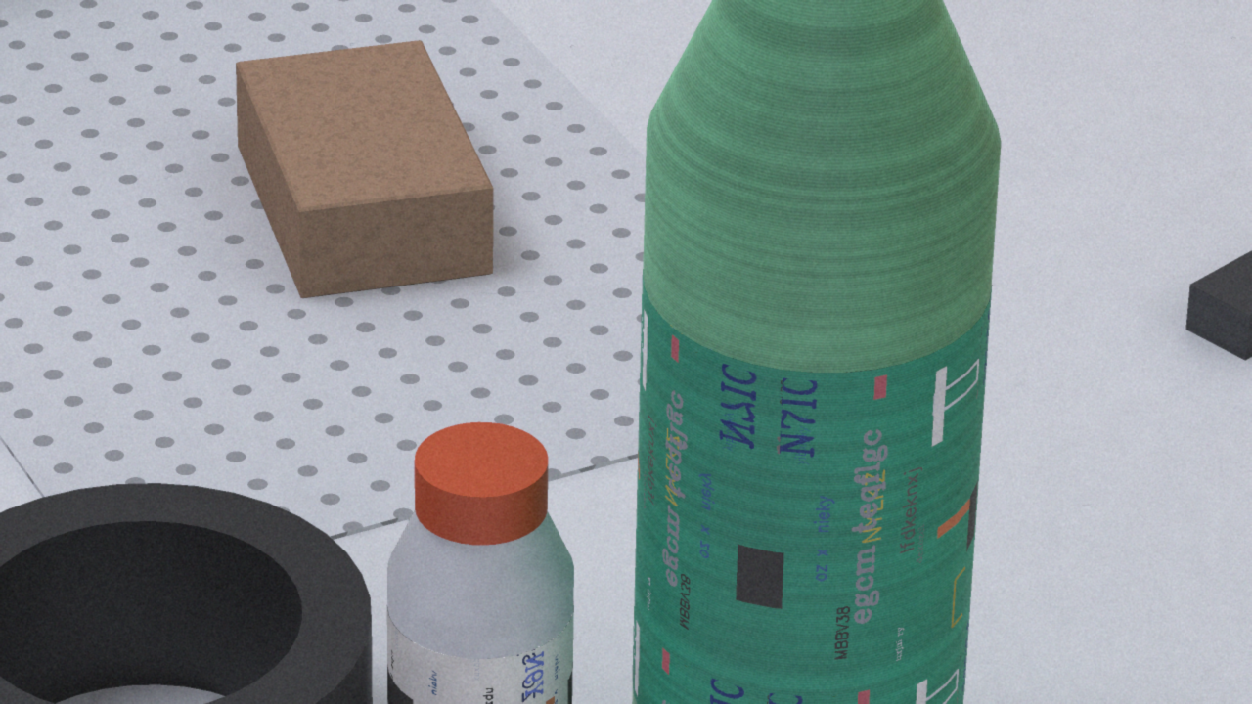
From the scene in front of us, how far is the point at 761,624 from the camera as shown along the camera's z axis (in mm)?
1160

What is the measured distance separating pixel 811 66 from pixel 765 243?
0.039 m

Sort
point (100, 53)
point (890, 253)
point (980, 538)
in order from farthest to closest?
point (100, 53)
point (980, 538)
point (890, 253)

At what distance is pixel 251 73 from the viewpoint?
1.464m

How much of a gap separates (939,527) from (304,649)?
0.502 feet

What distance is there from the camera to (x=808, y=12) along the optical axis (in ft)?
3.595

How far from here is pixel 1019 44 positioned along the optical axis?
5.076ft

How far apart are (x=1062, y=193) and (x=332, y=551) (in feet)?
1.041

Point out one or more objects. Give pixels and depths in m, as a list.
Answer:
- box [364, 169]: 1.422 m

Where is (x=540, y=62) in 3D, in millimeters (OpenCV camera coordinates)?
(-25, -84, 1530)

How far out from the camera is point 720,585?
1159 mm

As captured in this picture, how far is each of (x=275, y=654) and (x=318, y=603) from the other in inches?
1.36

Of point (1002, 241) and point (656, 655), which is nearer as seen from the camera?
point (656, 655)

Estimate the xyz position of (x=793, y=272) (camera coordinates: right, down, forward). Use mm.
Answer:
(35, -17, 1109)

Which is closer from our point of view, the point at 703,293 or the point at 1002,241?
the point at 703,293

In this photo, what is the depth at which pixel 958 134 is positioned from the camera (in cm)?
111.3

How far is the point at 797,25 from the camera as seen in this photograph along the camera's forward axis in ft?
3.598

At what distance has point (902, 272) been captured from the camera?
1.113 meters
